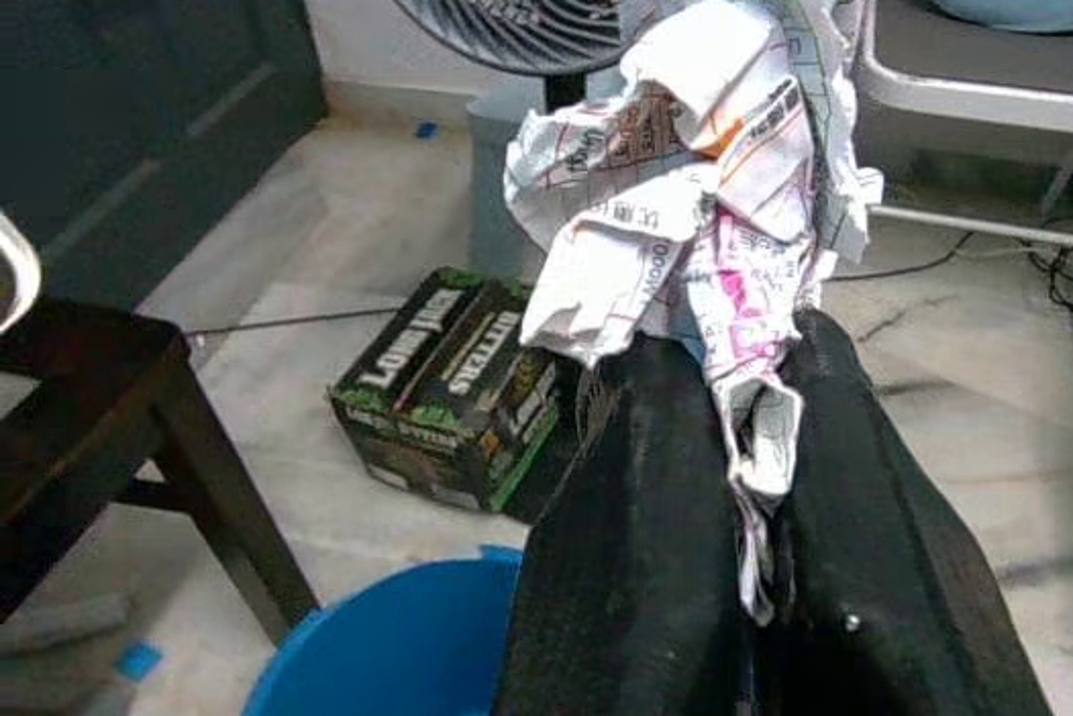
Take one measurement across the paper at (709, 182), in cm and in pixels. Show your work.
True span ≈ 4.1 cm
Edge pixels: (518, 134), (864, 222)
Span in pixels = √((864 − 518)² + (222 − 134)²) = 357 px
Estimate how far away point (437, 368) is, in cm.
89.4
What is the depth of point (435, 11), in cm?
56.3
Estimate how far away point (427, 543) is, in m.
0.903
